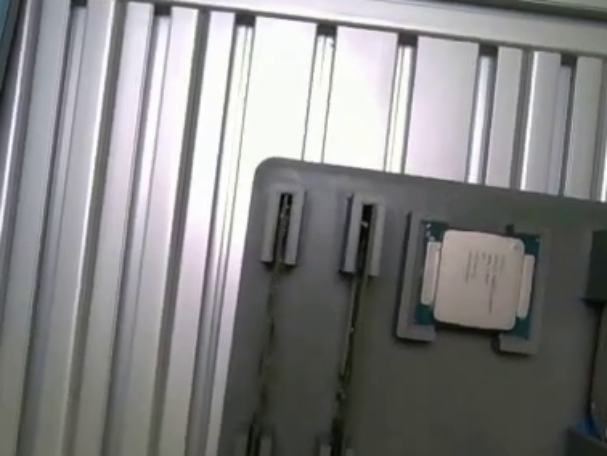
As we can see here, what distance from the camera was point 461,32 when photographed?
12.36 inches

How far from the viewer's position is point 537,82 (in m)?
0.31

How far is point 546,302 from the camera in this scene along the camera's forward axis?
295 mm

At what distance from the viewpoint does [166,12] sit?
0.31 metres

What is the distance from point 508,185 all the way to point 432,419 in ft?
0.39

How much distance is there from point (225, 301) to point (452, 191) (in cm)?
11.9

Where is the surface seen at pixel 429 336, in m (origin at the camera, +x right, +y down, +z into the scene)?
(0.057, 0.049, 0.283)

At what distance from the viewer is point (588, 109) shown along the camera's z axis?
1.027 feet

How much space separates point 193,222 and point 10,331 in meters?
0.10

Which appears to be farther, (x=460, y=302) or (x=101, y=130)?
(x=101, y=130)

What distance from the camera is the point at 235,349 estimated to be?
0.955 feet

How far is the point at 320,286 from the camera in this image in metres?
0.29

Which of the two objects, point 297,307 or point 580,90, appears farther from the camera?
point 580,90

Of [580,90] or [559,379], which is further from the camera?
[580,90]

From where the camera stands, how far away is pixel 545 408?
0.29 m

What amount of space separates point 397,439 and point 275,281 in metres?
0.09

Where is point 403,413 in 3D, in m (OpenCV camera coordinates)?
(0.047, 0.086, 0.289)

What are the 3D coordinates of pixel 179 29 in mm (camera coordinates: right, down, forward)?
(-60, -95, 310)

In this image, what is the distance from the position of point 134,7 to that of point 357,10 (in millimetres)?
108

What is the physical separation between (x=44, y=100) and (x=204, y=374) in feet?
0.50

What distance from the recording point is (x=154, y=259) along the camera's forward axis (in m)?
0.30
